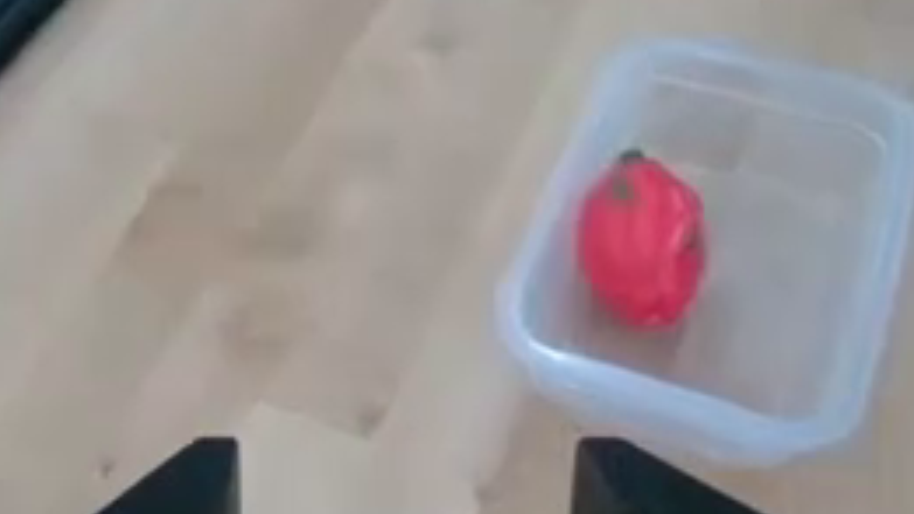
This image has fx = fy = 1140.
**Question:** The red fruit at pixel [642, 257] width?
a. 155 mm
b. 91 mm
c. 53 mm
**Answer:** c

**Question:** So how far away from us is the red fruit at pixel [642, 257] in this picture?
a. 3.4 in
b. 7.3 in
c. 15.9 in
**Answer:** c

